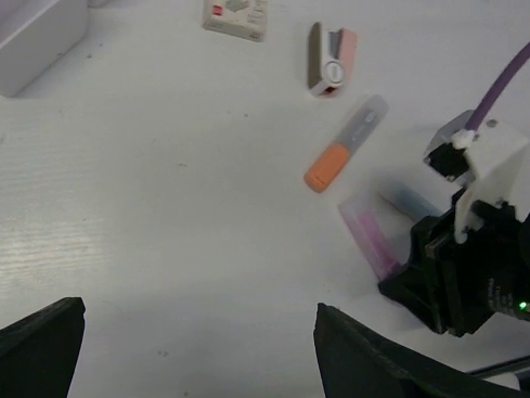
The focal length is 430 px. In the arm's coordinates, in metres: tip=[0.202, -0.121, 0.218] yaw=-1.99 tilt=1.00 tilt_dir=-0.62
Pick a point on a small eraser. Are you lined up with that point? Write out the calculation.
Small eraser: at (238, 17)
Where the gripper would land if lowered vertically: (130, 305)
Error right in the picture ≈ 0.084 m
Error up in the picture ≈ 0.251 m
Picture right, in the arm's axes = (cos(yaw), sin(yaw)) = (cos(-1.99), sin(-1.99)) = (-0.407, -0.913)
Picture up, in the arm's axes = (-sin(yaw), cos(yaw)) = (0.913, -0.407)
Move = error right · picture right + error up · picture up = 0.084 · (-0.407, -0.913) + 0.251 · (0.913, -0.407) = (0.195, -0.179) m
Target = tip + move = (0.202, -0.121) + (0.195, -0.179) = (0.397, -0.300) m
Distance to move = √(0.195² + (-0.179)²) = 0.265 m
Lined up (within 0.02 m)? 0.265 ≥ 0.02, so no
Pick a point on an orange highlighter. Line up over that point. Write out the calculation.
Orange highlighter: at (325, 169)
Where the gripper would land if lowered vertically: (130, 305)
Error right in the picture ≈ 0.169 m
Error up in the picture ≈ 0.124 m
Picture right, in the arm's axes = (cos(yaw), sin(yaw)) = (cos(-1.99), sin(-1.99)) = (-0.407, -0.913)
Picture up, in the arm's axes = (-sin(yaw), cos(yaw)) = (0.913, -0.407)
Move = error right · picture right + error up · picture up = 0.169 · (-0.407, -0.913) + 0.124 · (0.913, -0.407) = (0.044, -0.205) m
Target = tip + move = (0.202, -0.121) + (0.044, -0.205) = (0.246, -0.326) m
Distance to move = √(0.044² + (-0.205)²) = 0.210 m
Lined up to begin with (within 0.02 m)? 0.210 ≥ 0.02, so no
